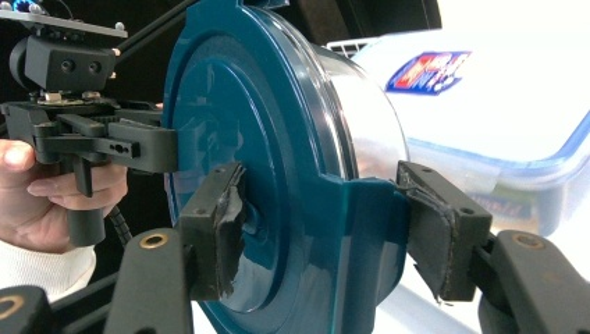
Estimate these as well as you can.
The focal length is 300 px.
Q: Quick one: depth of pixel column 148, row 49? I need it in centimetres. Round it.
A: ~99 centimetres.
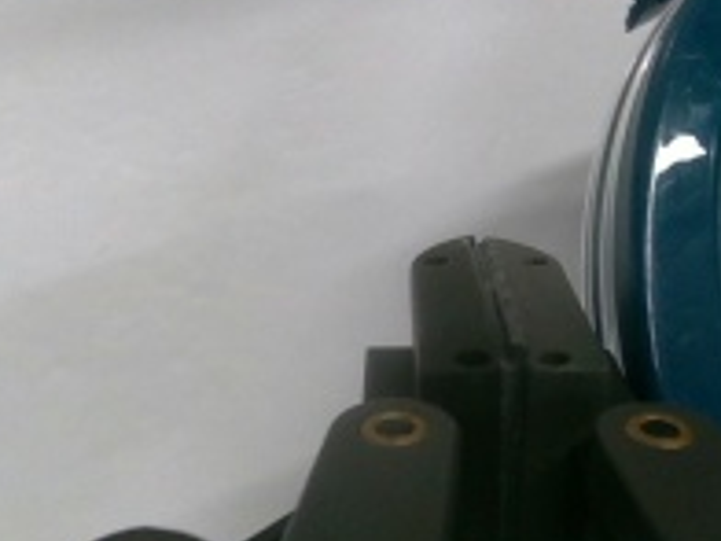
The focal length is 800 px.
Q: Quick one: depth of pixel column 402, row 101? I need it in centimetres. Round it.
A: ~17 centimetres.
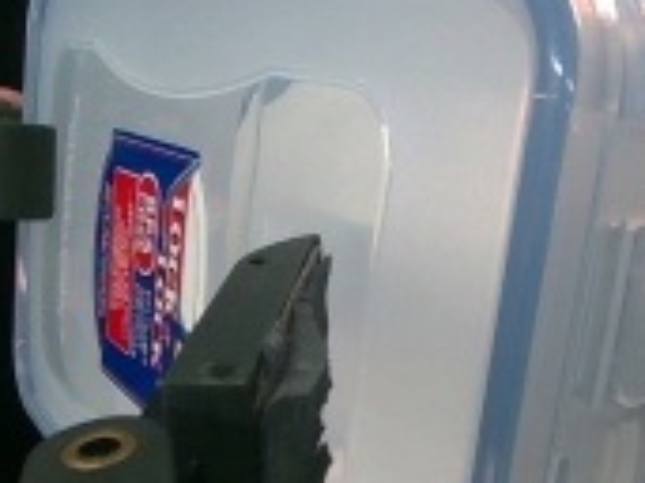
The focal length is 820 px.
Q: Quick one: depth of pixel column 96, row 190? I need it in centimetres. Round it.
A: ~22 centimetres.
